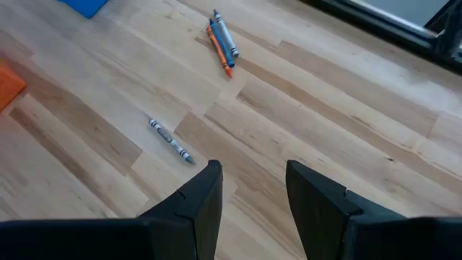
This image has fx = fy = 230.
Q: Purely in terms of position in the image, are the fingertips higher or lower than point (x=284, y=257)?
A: higher
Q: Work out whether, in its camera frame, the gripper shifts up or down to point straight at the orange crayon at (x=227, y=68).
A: up
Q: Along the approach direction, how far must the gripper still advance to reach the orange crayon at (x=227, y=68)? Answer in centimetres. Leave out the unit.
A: 25.2
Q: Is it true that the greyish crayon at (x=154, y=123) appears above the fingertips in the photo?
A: yes
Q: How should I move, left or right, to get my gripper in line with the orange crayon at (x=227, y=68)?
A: left
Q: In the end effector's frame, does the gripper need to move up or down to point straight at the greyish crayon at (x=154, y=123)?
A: down
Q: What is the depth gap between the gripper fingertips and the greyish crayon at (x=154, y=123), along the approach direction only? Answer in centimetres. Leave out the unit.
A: 22.0
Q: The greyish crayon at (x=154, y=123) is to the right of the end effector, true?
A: no
